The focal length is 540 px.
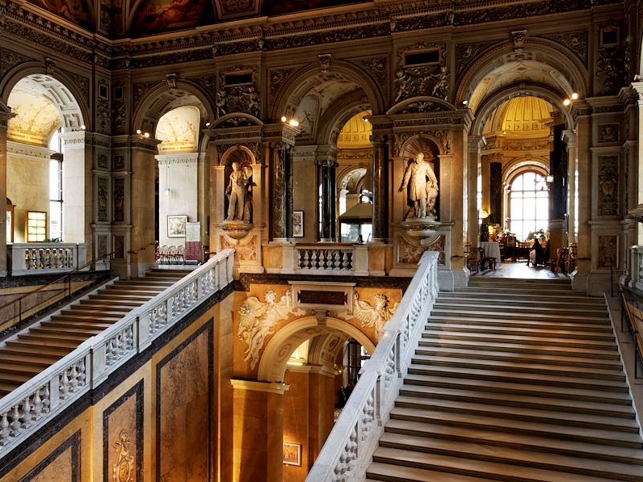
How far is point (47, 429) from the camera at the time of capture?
812cm

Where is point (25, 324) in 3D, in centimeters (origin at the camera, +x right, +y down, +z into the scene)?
(-645, 183, 1185)

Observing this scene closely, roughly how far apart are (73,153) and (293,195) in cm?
634

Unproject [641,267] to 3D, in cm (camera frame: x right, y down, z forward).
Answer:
(501, 42, 829)

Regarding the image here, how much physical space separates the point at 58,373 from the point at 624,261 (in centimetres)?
1035

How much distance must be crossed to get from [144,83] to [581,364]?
12.6m

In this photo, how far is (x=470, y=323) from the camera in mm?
9637

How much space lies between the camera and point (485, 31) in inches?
457

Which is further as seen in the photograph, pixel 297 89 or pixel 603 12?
pixel 297 89

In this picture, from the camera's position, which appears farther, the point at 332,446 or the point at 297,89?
the point at 297,89

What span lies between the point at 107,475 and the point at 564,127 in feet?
55.3

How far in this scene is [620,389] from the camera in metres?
7.54

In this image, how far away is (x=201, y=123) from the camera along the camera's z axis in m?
19.5

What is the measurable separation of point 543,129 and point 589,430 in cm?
1888

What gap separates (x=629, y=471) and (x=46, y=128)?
58.1 feet

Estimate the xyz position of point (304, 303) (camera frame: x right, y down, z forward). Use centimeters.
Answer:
(-38, 145, 1251)

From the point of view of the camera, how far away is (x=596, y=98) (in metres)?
10.7

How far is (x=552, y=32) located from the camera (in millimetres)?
11197

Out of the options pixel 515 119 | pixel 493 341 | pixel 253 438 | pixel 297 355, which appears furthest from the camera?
pixel 515 119

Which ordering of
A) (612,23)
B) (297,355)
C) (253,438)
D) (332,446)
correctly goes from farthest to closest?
(297,355)
(253,438)
(612,23)
(332,446)

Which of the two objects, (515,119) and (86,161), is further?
(515,119)

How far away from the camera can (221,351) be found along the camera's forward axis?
12713mm

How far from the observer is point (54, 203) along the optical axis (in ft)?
59.8
